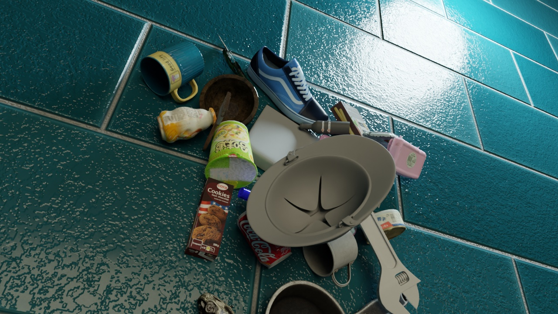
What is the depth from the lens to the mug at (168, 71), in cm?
83.8
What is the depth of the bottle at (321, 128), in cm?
91.3
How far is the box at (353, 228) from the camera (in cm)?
85.1
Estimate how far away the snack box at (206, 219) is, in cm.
71.4
